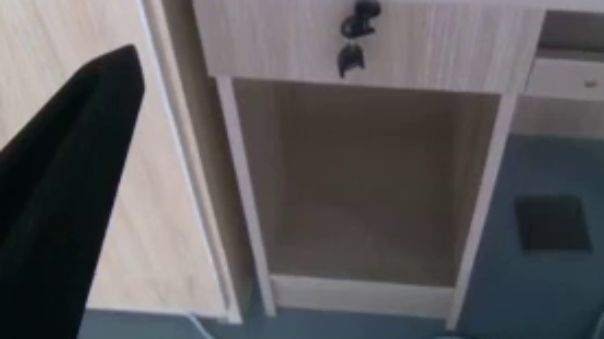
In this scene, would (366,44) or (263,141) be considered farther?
(263,141)

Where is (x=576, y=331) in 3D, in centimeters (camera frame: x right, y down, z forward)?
(40.6, 23.9, 107.2)

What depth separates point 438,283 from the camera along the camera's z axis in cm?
100.2

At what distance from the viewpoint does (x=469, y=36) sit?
595 millimetres

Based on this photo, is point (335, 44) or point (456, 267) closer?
point (335, 44)

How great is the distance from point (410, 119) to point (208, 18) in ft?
1.967

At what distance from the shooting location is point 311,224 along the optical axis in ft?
3.464

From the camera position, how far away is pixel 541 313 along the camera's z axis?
1.088m

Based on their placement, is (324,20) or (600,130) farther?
(600,130)

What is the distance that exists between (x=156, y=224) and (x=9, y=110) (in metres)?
0.217

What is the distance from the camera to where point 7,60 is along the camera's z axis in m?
0.654

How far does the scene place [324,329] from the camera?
1088 millimetres

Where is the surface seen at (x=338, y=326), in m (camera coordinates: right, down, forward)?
(0.054, 0.231, 1.090)

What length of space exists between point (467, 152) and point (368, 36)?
0.343 meters

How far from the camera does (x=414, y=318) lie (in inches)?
43.07

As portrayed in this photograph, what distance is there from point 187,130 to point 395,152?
47.3cm

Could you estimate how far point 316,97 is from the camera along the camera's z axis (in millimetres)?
1175

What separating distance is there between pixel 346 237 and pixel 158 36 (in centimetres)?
50.8

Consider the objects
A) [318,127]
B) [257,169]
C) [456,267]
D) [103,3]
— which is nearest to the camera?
[103,3]

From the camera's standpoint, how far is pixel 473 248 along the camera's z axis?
2.926 ft

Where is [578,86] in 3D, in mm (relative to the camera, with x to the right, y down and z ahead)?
(248, -74, 630)

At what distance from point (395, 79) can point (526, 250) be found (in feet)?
1.985

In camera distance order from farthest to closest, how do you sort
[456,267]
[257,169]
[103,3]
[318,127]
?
[318,127] > [456,267] > [257,169] > [103,3]
